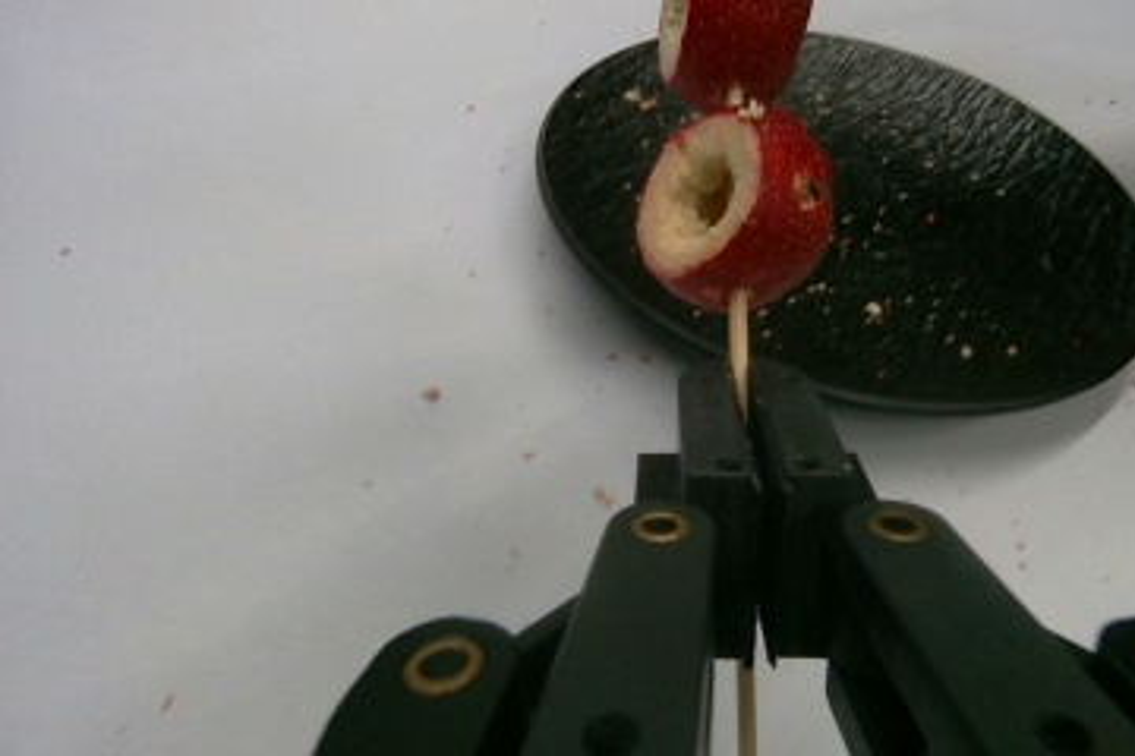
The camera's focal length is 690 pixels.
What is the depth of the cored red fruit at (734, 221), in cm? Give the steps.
Physical span ≈ 2.1 cm
Opposite edges: (734, 111), (734, 288)
Span in the image = 288 − 111 = 177 px
Depth = focal length × physical span / span in the image = 690 × 2.1 / 177 = 8.2 cm
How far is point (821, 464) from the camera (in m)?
0.079
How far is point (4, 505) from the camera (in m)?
0.149
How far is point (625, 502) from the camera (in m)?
0.166
